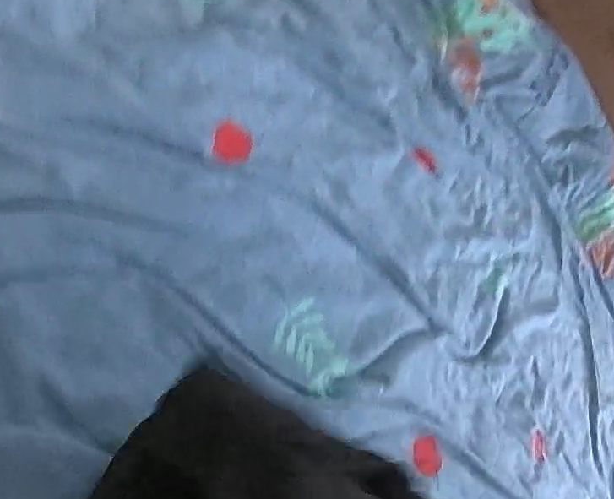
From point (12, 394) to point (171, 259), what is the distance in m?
0.149

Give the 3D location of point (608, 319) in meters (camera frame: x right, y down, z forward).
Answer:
(0.638, 0.127, 0.965)

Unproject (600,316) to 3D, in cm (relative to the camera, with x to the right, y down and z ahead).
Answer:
(59.1, 11.6, 92.7)

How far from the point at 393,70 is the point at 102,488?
628 millimetres

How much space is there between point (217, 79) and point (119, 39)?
0.341 ft

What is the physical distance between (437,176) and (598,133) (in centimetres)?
68.1

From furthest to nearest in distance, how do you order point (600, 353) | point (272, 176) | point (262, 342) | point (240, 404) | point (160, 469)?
1. point (600, 353)
2. point (272, 176)
3. point (262, 342)
4. point (240, 404)
5. point (160, 469)

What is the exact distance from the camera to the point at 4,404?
0.263m

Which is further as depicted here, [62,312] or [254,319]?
[254,319]

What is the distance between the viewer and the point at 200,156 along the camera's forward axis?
0.421 meters

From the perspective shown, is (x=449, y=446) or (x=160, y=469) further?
(x=449, y=446)

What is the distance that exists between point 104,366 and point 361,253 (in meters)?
0.277

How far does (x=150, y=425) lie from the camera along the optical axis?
1.023ft

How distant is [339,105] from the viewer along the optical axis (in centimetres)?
58.5

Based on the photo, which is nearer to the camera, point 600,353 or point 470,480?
point 470,480

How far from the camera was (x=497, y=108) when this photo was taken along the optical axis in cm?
91.8

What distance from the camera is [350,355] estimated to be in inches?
17.30

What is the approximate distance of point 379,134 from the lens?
2.012 ft

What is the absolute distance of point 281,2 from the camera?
59.5 cm

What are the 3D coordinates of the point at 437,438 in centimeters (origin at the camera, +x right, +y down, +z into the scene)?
(12.7, 18.5, 47.2)

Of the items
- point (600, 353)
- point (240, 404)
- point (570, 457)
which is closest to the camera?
point (240, 404)

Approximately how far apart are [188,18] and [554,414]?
2.254ft

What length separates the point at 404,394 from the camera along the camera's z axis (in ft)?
1.524
